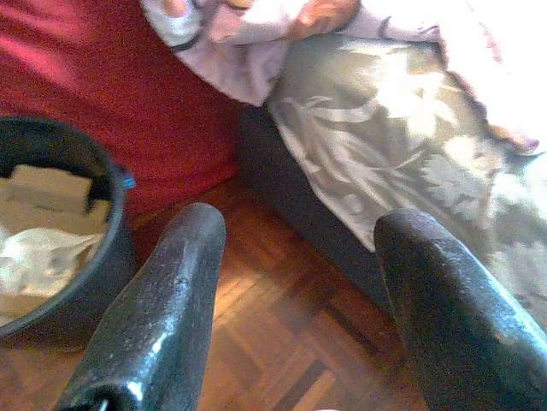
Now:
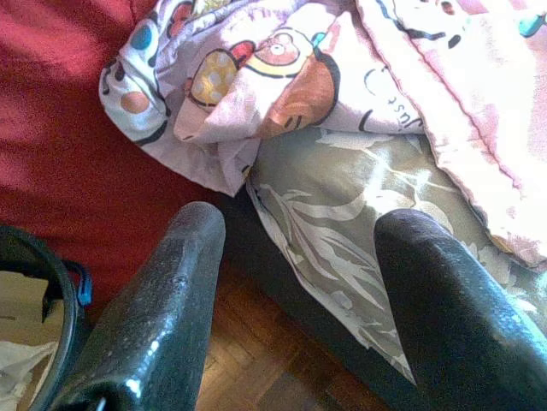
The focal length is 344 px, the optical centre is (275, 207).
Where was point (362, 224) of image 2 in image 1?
[376, 126]
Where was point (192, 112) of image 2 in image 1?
[227, 15]
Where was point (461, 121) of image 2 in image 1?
[476, 30]
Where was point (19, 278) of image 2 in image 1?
[66, 176]
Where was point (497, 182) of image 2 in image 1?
[501, 83]
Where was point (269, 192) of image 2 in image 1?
[292, 106]
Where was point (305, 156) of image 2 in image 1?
[328, 62]
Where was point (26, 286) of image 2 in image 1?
[72, 183]
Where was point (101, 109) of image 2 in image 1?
[143, 13]
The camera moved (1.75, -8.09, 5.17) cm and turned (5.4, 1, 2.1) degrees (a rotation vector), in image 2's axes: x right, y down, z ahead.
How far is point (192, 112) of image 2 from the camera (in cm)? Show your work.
Same point in image 1: (227, 15)
Lens distortion: small
Without the rotation = (227, 15) rotated by (-5.4, -1, -2.1) degrees = (217, 57)
Shift in y = 57 - 112 = -55 px
Pixels from centre = 57 - 207 = -150 px
Depth = (focal length · move down - pixels from centre · move ahead) / shift = (344 · (-8.09) - (-150) · 5.17) / (-55) = (-2782.96 - (-775.5)) / (-55) = -2007.46 / (-55) = 36.5 cm
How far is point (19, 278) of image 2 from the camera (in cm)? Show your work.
Same point in image 1: (66, 176)
Lens distortion: small
Without the rotation = (66, 176) rotated by (-5.4, -1, -2.1) degrees = (58, 216)
Shift in y = 216 - 278 = -62 px
Pixels from centre = 216 - 207 = 9 px
Depth = (focal length · move down - pixels from centre · move ahead) / shift = (344 · (-8.09) - 9 · 5.17) / (-62) = (-2782.96 - 46.53) / (-62) = -2829.49 / (-62) = 45.6 cm
